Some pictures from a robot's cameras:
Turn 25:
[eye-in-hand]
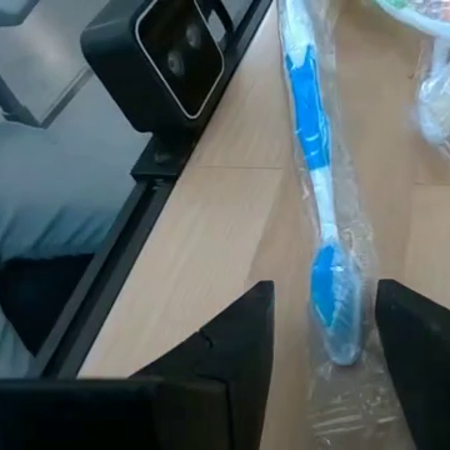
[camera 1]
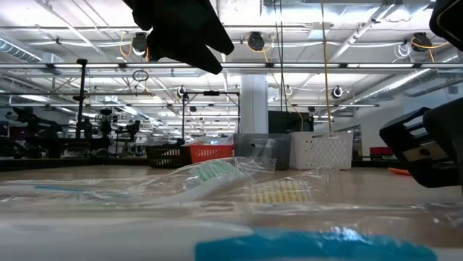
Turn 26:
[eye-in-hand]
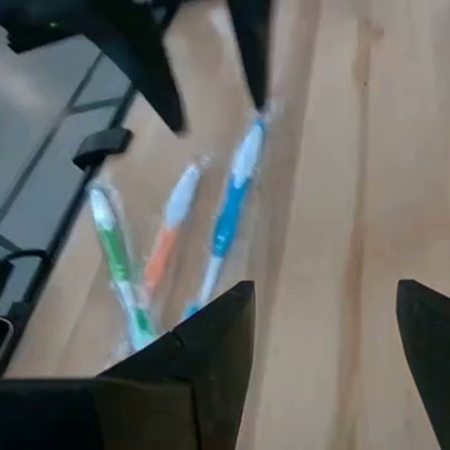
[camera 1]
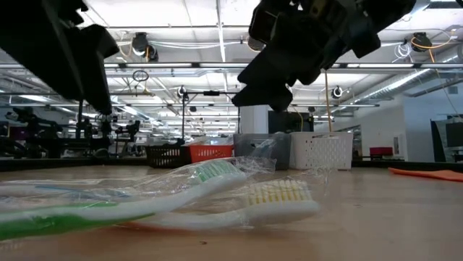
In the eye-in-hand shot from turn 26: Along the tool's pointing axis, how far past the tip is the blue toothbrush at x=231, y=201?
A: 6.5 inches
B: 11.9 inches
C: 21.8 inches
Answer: A
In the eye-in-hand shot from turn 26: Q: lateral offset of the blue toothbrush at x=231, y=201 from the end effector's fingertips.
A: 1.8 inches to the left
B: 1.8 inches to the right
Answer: A
